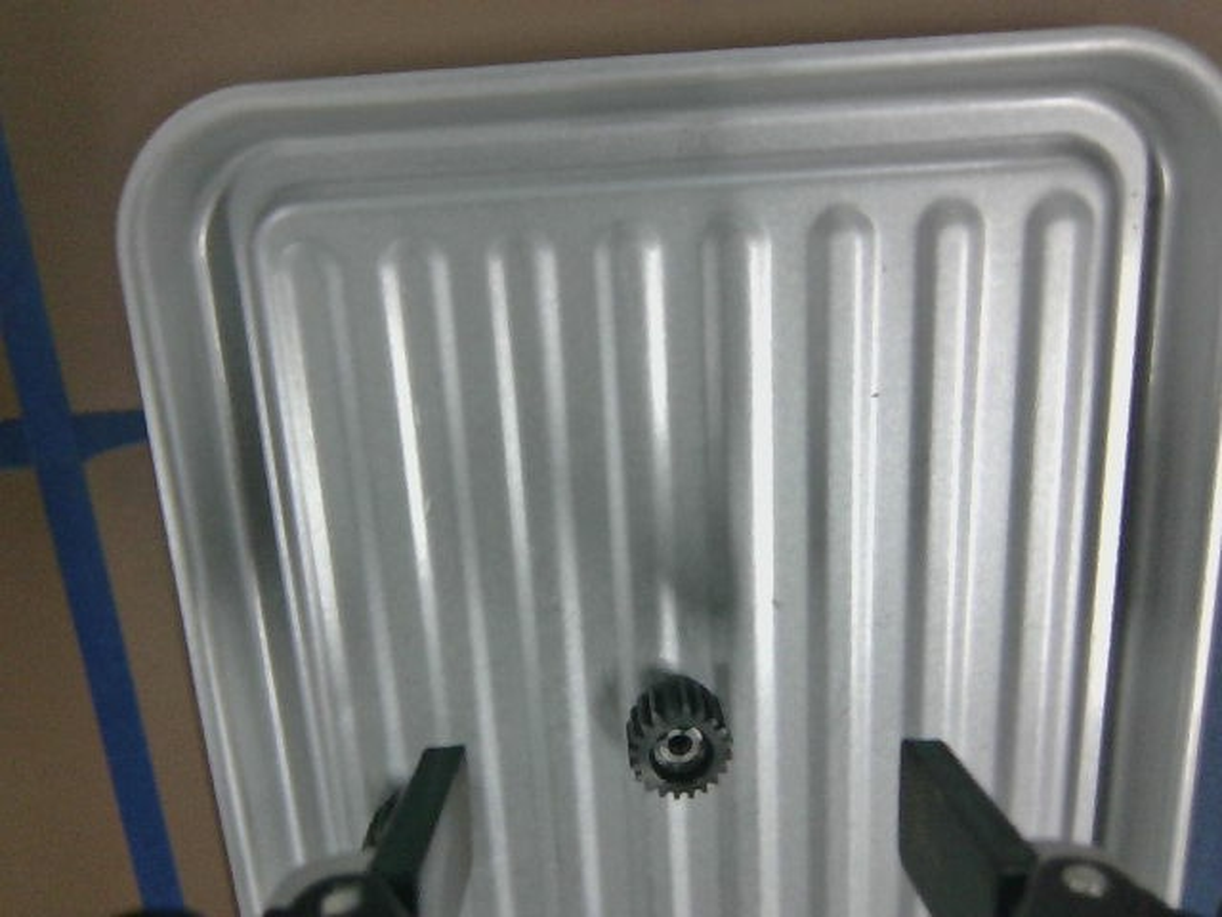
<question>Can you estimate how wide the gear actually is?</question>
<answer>approx. 0.8 inches</answer>
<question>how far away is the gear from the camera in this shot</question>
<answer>approx. 7.2 inches</answer>
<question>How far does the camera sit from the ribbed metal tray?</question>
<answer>approx. 6.7 inches</answer>
